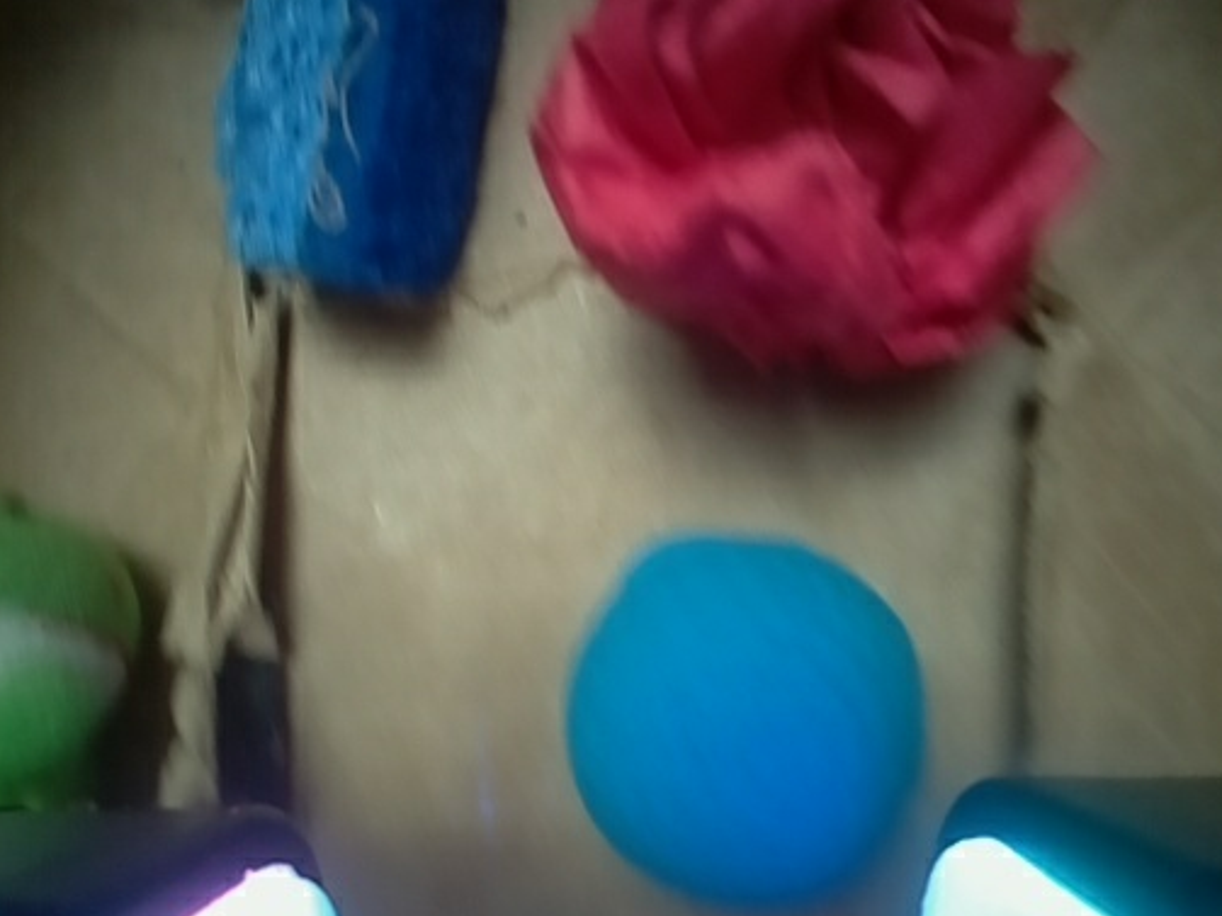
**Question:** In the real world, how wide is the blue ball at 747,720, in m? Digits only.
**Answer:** 0.037

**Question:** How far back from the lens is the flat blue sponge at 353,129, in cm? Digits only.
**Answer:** 8.9

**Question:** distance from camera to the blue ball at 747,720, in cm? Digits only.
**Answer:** 8.0

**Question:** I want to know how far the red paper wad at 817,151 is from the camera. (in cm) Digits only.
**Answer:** 7.0

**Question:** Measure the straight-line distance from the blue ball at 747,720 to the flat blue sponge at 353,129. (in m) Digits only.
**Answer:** 0.078

